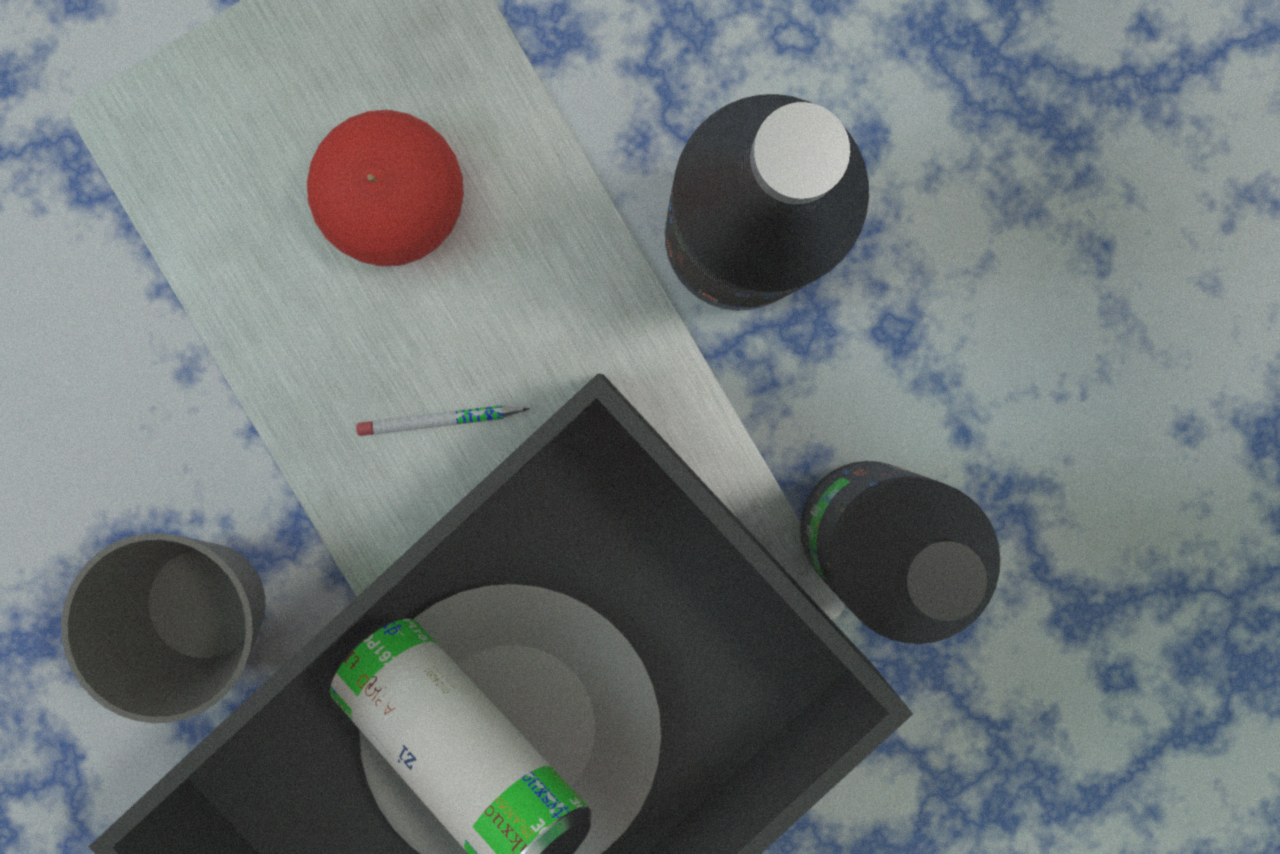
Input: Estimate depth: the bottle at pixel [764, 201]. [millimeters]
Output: 534mm
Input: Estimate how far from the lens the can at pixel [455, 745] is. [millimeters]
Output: 708mm
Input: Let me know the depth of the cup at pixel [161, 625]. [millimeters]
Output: 800mm
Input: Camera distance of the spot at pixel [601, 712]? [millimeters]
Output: 794mm
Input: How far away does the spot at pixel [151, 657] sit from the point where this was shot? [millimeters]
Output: 780mm
